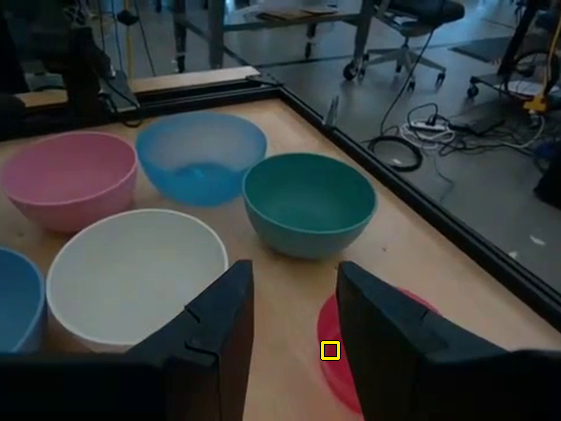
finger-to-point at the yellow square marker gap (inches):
10.6
